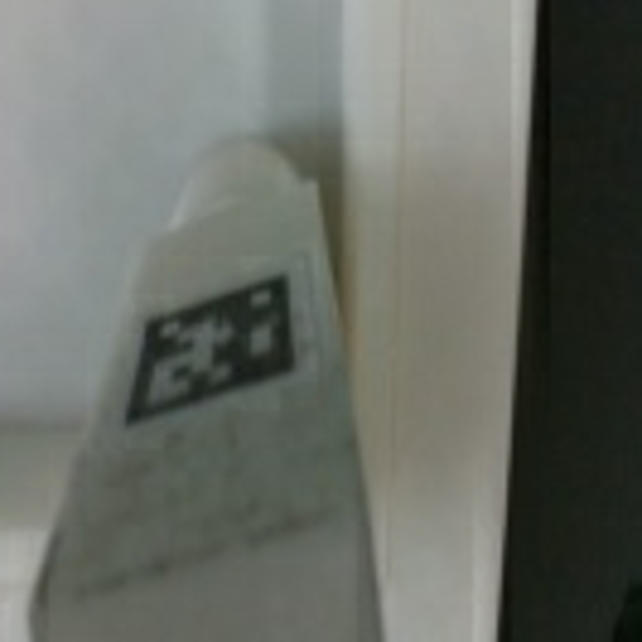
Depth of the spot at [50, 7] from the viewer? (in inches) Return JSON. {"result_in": 5.5}
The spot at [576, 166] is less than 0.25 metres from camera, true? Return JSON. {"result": true}
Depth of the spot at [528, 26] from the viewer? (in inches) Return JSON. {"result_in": 4.9}
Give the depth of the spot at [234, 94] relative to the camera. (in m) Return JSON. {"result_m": 0.147}
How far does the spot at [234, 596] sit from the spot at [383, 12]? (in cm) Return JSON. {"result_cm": 7.1}
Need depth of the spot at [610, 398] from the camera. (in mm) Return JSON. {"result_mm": 168}
